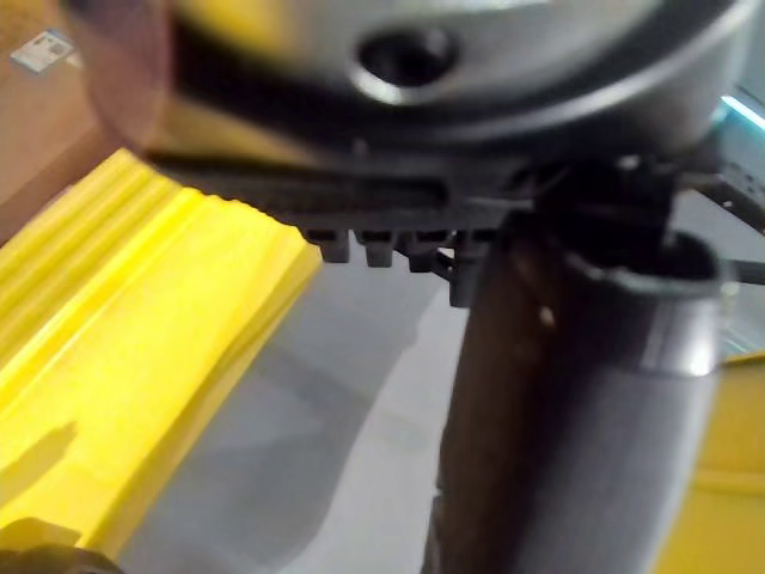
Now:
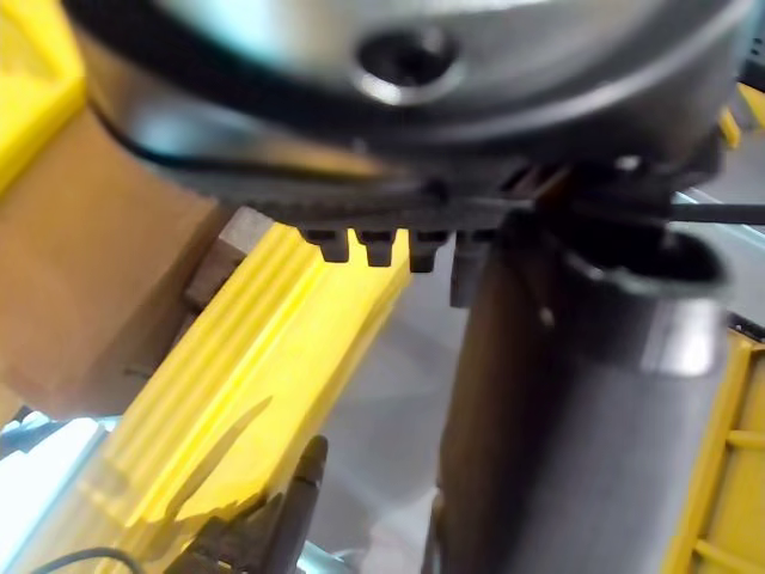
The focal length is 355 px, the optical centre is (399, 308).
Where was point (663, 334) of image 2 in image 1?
moved
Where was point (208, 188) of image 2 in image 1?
on the gripper
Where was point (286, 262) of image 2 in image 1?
[21, 315]
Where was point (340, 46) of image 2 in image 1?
moved
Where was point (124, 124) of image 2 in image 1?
on the gripper
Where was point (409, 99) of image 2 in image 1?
moved
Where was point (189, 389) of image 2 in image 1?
out of view
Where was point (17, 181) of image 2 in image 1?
out of view
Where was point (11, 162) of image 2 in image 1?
out of view
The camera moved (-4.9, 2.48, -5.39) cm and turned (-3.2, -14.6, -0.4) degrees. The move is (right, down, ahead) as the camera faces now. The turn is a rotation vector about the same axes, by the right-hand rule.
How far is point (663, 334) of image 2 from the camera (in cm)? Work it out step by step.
In image 1: it moved, so can't triangulate
Depth: about 4.3 cm
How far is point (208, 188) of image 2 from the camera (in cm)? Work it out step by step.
In image 1: it moves with the camera, so can't triangulate
Depth: about 6.0 cm
